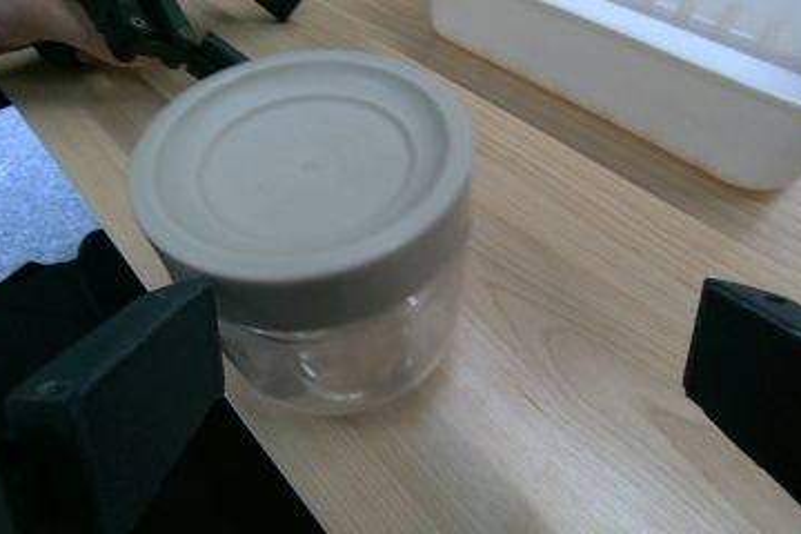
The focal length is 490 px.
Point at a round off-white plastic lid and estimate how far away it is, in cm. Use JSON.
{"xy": [303, 161], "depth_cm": 11.8}
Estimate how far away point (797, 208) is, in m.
0.211
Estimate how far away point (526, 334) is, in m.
0.177
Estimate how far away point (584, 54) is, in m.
0.224
